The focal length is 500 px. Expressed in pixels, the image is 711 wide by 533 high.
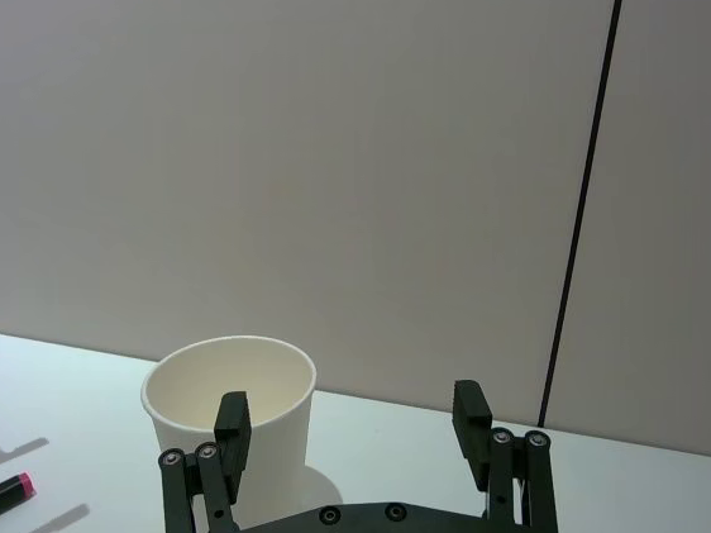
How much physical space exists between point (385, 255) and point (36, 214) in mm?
332

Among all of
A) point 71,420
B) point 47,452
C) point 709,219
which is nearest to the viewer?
point 709,219

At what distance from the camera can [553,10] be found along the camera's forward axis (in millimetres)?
301

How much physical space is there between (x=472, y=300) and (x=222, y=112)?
0.240 meters

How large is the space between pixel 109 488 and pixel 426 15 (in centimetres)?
38.4

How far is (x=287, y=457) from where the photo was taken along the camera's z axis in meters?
0.247

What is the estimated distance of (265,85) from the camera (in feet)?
1.185

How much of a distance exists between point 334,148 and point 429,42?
97 mm

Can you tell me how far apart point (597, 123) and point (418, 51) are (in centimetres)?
12.4

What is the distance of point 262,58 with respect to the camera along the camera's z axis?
35.5 centimetres

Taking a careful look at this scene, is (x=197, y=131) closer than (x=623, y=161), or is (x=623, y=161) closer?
(x=623, y=161)

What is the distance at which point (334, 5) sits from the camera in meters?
0.330

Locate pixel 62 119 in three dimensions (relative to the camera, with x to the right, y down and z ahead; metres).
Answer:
(-0.249, -0.125, 0.411)

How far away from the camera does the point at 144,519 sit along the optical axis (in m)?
0.321

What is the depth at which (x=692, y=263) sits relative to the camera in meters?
0.335

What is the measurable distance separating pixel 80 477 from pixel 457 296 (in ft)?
0.998

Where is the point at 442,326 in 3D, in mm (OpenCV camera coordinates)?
(68, 47, 399)

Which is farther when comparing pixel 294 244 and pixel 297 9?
pixel 294 244

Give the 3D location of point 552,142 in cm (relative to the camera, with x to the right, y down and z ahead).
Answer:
(12.9, -8.2, 32.9)

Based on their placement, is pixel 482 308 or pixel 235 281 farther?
pixel 235 281

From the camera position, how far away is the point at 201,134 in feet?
1.272

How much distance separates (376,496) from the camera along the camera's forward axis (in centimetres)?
34.3

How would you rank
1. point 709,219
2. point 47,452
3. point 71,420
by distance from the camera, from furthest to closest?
point 71,420 → point 47,452 → point 709,219
